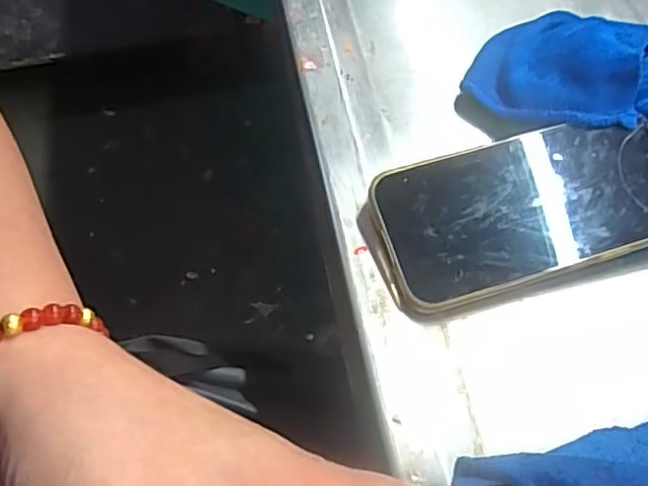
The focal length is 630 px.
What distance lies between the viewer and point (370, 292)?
311 millimetres

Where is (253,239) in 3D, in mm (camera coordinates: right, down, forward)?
(-127, -7, 1155)

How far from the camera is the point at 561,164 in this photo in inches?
12.83

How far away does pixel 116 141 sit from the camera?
121.8cm

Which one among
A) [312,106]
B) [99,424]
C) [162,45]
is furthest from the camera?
[162,45]

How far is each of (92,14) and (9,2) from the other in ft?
0.556

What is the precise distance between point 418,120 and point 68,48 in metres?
1.006

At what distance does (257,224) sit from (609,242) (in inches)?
35.15

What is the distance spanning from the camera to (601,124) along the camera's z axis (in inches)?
13.04

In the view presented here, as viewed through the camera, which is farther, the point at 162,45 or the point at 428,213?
the point at 162,45

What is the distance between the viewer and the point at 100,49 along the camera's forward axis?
3.911ft

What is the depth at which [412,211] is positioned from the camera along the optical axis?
31.9 centimetres

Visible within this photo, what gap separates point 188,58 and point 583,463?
1.117m

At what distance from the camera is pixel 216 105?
1.226m

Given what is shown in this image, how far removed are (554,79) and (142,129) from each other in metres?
1.011

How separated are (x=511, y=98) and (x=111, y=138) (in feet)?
3.314

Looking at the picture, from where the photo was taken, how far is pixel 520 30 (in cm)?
38.6

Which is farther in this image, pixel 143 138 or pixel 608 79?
pixel 143 138

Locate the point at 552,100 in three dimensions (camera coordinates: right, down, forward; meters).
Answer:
(0.124, -0.078, 0.340)

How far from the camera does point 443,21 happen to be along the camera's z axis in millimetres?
413

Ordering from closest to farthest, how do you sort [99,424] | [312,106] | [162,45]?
[99,424], [312,106], [162,45]

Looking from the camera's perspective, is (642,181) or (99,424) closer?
(99,424)

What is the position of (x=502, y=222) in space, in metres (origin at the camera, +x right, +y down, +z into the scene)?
(0.090, -0.010, 0.316)
